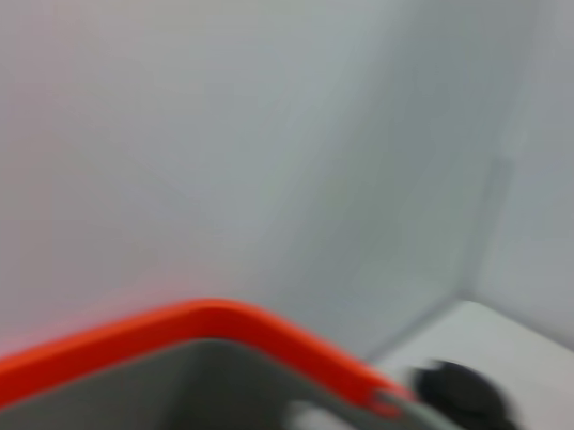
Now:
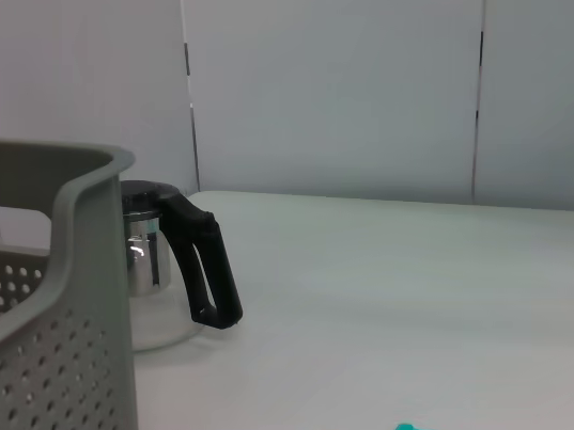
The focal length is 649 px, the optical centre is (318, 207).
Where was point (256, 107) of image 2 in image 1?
[528, 236]
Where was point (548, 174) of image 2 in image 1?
out of view
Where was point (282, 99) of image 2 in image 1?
[560, 241]
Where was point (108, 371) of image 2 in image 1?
out of view
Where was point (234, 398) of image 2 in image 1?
out of view
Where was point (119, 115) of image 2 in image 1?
[404, 222]
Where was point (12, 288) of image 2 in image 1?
out of view
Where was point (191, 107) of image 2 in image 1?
[461, 209]
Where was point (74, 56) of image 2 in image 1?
[395, 173]
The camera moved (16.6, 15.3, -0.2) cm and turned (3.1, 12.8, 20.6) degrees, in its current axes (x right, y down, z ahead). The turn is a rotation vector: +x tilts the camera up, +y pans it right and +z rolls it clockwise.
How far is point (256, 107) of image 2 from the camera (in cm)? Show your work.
Match in image 1: (528, 236)
Lens distortion: small
Corrected for the turn = (528, 236) rotated by (-3.1, -12.8, -20.6) degrees = (382, 221)
Shift in x = 382 − 256 = 126 px
Pixels from centre = 382 − 318 = 64 px
Depth = (focal length × move right − pixels from centre × move ahead) / shift = (649 × 16.6 − 64 × (-0.2)) / 126 = (10773.4 − (-12.8)) / 126 = 10786.2 / 126 = 85.6 cm
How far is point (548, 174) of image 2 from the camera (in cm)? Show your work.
Match in image 1: out of view, so can't triangulate
Estimated depth ≈ 80.4 cm
